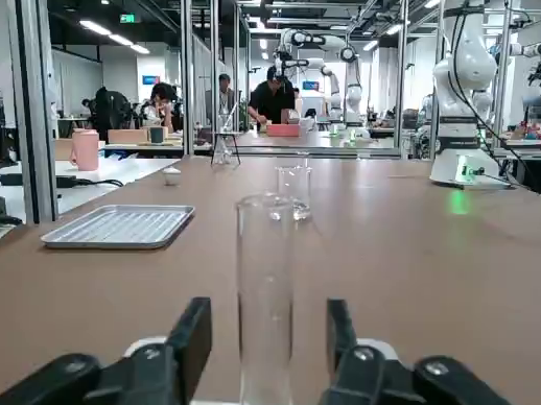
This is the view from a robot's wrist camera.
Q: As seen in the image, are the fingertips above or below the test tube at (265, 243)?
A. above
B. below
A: B.
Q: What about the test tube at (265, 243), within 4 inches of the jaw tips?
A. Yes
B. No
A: A.
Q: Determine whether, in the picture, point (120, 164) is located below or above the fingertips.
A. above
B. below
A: A.
